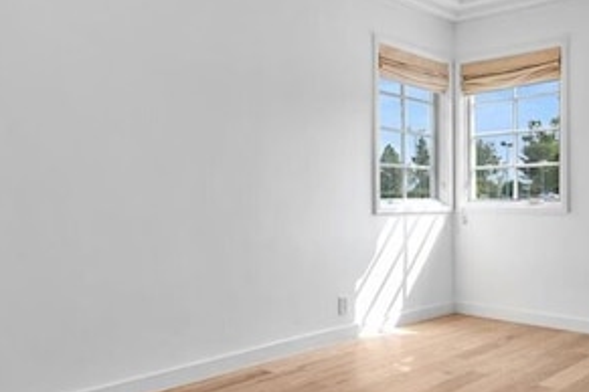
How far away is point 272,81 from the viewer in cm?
392

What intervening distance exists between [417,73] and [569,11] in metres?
1.26

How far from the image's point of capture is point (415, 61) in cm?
489

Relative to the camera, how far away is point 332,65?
4.29m

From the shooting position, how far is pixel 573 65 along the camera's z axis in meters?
4.38

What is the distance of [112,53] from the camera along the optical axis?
10.6 feet

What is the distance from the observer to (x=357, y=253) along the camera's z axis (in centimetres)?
444

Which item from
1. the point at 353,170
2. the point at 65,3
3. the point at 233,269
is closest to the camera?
the point at 65,3

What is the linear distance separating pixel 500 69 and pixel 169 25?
9.02 feet

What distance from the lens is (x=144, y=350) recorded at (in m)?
3.34

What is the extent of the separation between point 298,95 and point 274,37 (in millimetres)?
404

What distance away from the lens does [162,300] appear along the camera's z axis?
11.2ft

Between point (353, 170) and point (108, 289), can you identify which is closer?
point (108, 289)

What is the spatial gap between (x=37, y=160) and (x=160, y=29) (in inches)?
37.4

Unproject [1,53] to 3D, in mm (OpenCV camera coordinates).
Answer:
(-1250, -625, 2884)

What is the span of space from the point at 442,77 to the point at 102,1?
2925mm

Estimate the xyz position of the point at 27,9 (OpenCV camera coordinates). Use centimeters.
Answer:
(-117, -84, 296)

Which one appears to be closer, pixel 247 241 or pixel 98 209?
pixel 98 209

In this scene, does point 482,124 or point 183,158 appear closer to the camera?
point 183,158

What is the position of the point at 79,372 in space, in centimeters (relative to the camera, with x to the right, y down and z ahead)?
(-99, 84, 312)

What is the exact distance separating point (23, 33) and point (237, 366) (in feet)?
6.85

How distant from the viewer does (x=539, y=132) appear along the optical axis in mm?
4689

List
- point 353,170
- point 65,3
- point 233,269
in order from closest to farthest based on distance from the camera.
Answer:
point 65,3, point 233,269, point 353,170
